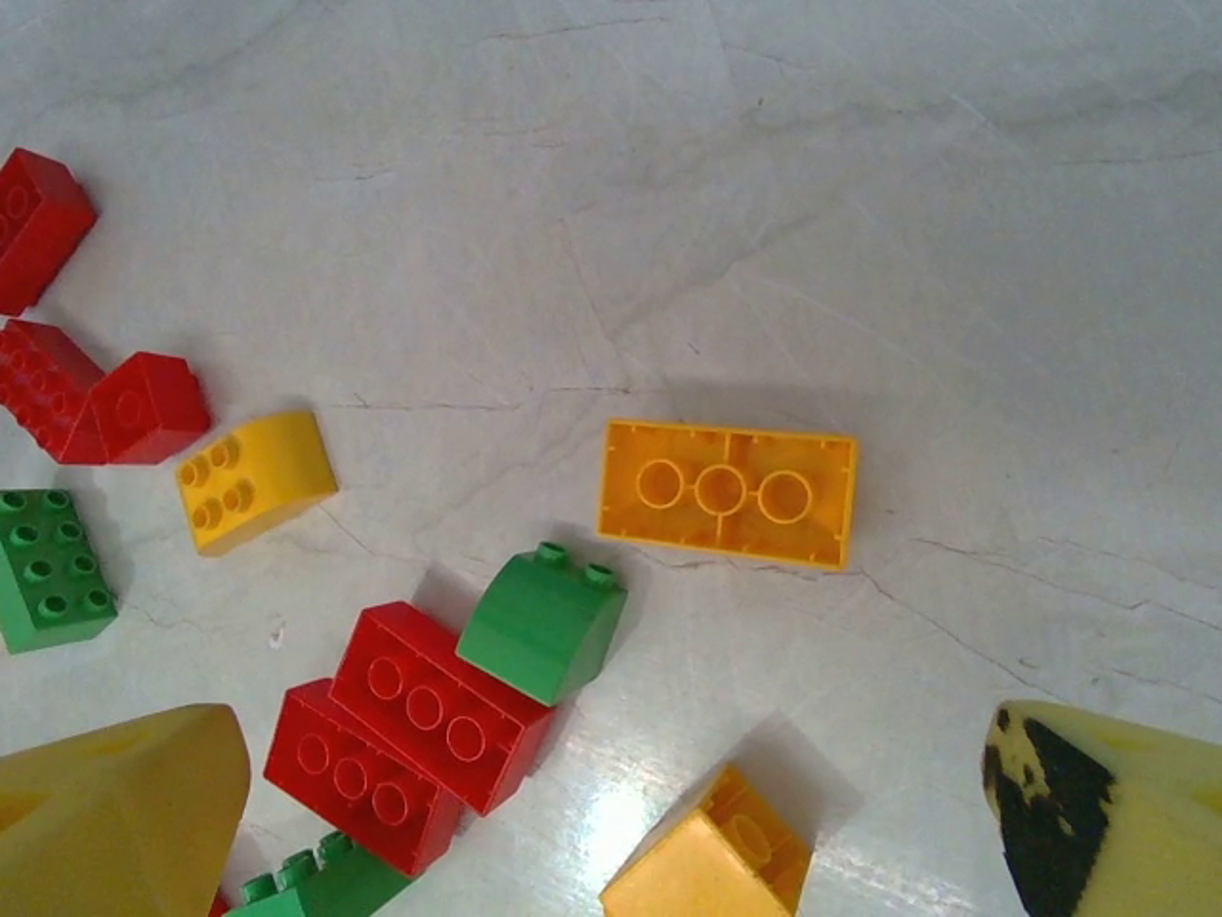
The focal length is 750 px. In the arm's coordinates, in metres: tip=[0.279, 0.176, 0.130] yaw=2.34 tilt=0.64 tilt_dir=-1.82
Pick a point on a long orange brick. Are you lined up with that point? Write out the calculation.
Long orange brick: pixel (726, 493)
Going straight down, the gripper lands at: (771, 618)
Error right in the picture ~ -0.008 m
Error up in the picture ~ 0.034 m
Picture right, in the arm's axes = (cos(yaw), sin(yaw)) = (cos(2.34), sin(2.34)) = (-0.696, 0.718)
Picture up, in the arm's axes = (-sin(yaw), cos(yaw)) = (-0.718, -0.696)
Move = error right * picture right + error up * picture up = -0.008 * (-0.696, 0.718) + 0.034 * (-0.718, -0.696) = (-0.019, -0.029) m
New position = tip + move = (0.279, 0.176) + (-0.019, -0.029) = (0.260, 0.147) m
Length of the move = sqrt((-0.019)**2 + (-0.029)**2) = 0.035 m
Lined up (within 0.02 m)? 0.035 >= 0.02, so no
